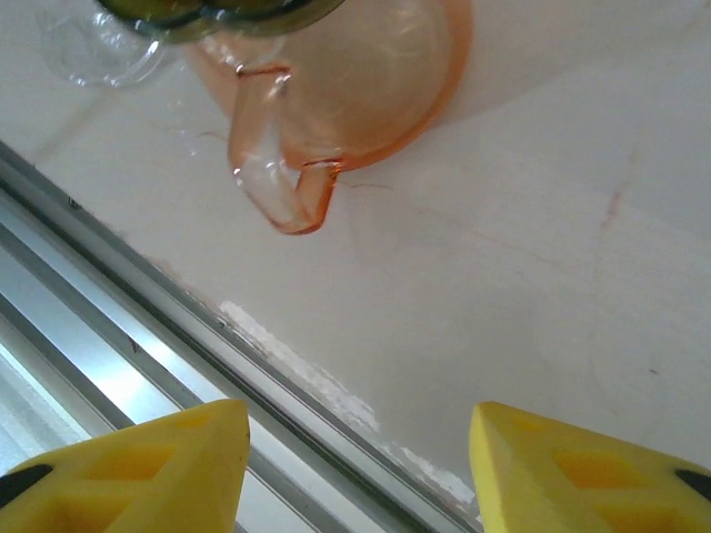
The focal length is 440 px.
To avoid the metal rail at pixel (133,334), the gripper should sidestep right.
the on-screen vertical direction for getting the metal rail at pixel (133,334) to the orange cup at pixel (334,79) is up
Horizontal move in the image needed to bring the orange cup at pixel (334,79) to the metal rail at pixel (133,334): left.
